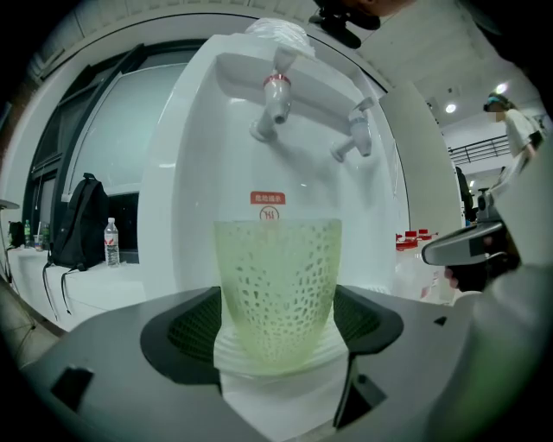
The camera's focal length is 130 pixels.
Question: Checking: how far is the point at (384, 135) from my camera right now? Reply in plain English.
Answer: Roughly 88.3 cm from the viewpoint.

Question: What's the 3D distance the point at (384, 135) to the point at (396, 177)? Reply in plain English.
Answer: Looks like 44.3 cm.

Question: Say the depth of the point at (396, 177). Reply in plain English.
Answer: Somewhere near 82.8 cm.

